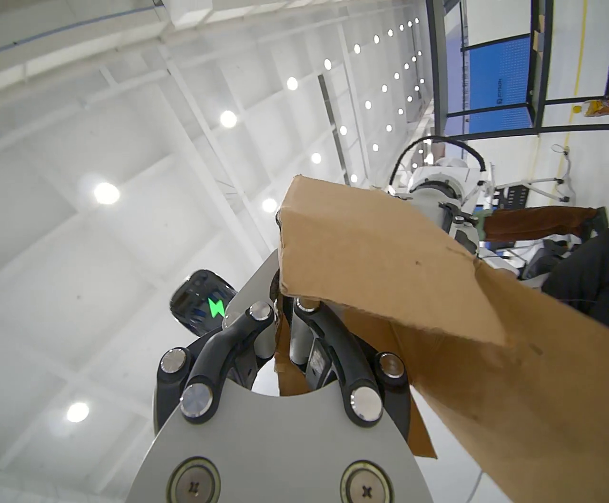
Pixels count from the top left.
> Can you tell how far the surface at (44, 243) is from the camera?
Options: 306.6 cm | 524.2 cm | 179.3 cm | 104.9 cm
306.6 cm
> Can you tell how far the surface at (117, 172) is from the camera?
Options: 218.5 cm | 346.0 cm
346.0 cm
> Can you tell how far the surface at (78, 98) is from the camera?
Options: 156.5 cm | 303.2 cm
303.2 cm
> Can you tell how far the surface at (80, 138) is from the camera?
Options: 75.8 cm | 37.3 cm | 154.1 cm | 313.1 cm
313.1 cm
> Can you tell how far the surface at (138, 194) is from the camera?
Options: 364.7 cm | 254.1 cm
364.7 cm
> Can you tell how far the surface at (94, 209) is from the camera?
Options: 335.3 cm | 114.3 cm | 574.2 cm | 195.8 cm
335.3 cm
